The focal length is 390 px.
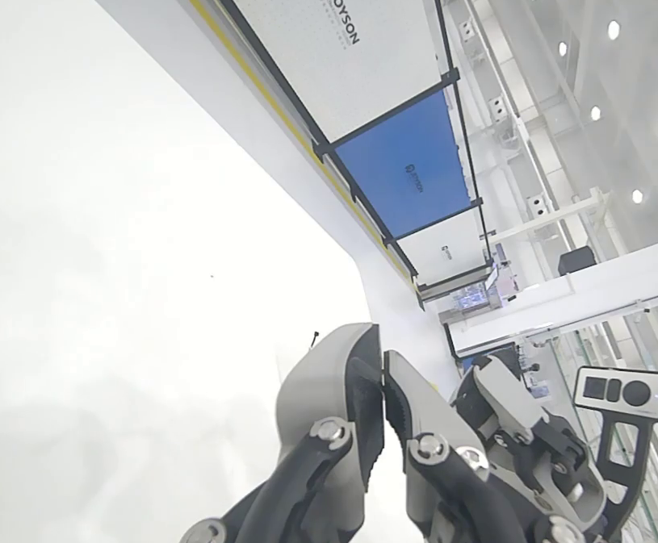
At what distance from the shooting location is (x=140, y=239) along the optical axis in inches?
12.38

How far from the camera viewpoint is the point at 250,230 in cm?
47.1

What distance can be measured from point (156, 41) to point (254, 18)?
0.672m

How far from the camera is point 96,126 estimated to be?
32.5cm

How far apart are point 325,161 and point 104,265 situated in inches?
102.50

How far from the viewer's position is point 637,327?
387.0cm

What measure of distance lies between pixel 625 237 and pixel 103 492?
529.4 centimetres

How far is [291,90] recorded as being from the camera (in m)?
2.320

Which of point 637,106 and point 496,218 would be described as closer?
point 637,106

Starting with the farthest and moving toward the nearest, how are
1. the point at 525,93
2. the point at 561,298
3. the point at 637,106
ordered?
1. the point at 525,93
2. the point at 637,106
3. the point at 561,298

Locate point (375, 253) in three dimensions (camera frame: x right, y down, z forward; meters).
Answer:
(0.412, -0.143, 3.254)

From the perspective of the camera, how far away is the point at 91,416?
0.723ft

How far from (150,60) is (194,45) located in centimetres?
149.6

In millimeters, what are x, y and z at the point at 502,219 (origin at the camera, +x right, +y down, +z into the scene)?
(2217, -671, 4695)

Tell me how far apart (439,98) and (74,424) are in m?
2.599

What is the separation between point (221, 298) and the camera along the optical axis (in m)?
0.372

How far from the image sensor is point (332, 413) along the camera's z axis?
9.9cm

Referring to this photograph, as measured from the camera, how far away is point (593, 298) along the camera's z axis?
2934 mm

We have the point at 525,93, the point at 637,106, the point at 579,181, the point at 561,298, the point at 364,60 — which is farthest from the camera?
the point at 525,93

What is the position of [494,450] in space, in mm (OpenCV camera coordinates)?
(108, 115, 213)

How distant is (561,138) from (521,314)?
2.648 meters

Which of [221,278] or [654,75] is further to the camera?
[654,75]

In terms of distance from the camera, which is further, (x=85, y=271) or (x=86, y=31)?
(x=86, y=31)
